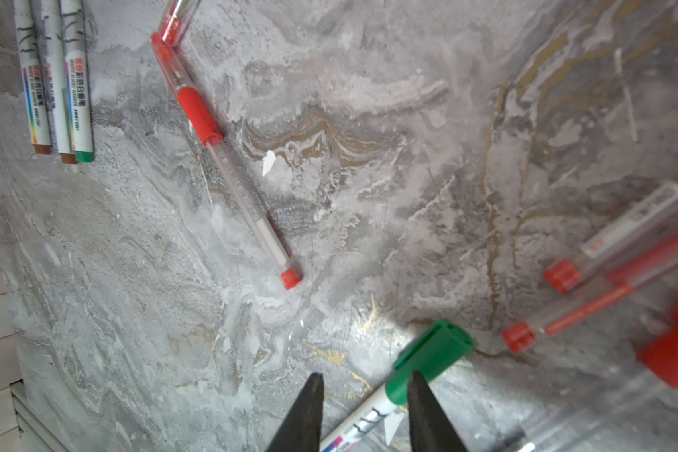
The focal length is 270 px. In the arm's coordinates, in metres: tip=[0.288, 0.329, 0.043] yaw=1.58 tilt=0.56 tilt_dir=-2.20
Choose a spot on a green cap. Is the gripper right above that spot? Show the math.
Green cap: pixel (445, 342)
Going straight down, the gripper lands at: (389, 347)
Gap right in the image ≈ 0.026 m
Gap up in the image ≈ 0.013 m
Image right, in the arm's axes = (cos(yaw), sin(yaw)) = (cos(1.58), sin(1.58)) = (-0.009, 1.000)
Image up, in the arm's axes = (-sin(yaw), cos(yaw)) = (-1.000, -0.009)
Move = gap right × image right + gap up × image up = 0.026 × (-0.009, 1.000) + 0.013 × (-1.000, -0.009) = (-0.013, 0.026) m
Target = tip + move = (0.288, 0.329) + (-0.013, 0.026) = (0.275, 0.355) m
Distance to move = √((-0.013)² + 0.026²) = 0.029 m
Lined up (within 0.02 m)? 0.029 ≥ 0.02, so no
